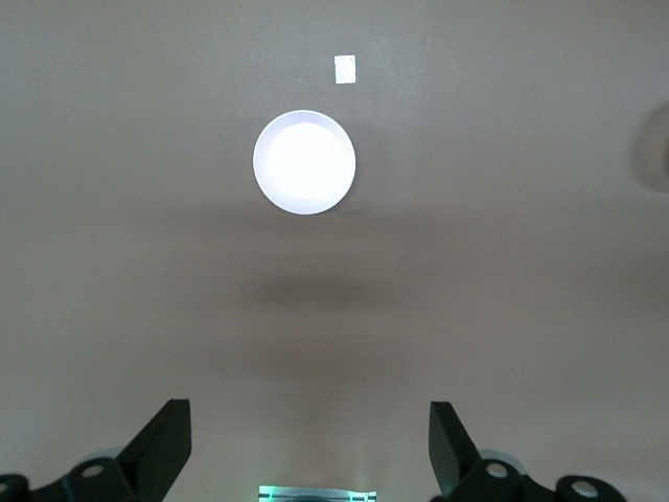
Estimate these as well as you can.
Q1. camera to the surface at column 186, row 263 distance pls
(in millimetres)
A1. Around 553 mm.

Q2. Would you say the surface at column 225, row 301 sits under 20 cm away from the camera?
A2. nope

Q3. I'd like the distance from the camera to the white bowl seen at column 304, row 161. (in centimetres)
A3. It's 51.0 cm away.

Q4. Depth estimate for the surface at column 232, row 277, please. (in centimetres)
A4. Its depth is about 55.9 cm.

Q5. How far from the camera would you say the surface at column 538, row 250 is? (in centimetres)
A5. The depth is 54.9 cm.

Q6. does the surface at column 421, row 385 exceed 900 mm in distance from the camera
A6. nope

